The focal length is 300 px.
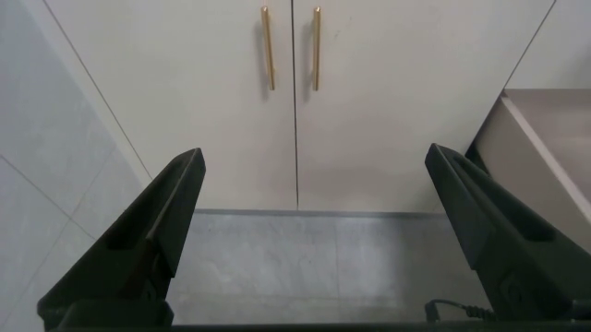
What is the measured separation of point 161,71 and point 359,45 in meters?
0.380

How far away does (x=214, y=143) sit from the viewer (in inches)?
28.63

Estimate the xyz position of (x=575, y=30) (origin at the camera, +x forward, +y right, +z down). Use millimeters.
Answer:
(500, 478, -238)

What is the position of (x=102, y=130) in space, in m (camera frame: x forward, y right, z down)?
(0.685, -0.452, -0.092)

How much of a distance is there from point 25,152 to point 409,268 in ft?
3.261

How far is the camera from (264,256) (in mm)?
980

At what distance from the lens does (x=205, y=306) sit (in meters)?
0.874

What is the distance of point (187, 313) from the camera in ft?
2.824

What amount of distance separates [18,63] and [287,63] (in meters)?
0.447

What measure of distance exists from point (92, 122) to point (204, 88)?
0.276 metres

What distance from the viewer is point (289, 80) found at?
1.921ft

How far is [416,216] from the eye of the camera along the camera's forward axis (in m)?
1.060

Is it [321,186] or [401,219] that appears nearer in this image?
[321,186]

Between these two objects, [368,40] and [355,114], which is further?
[355,114]

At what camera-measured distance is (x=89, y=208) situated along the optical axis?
650 mm

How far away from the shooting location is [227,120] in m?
0.669
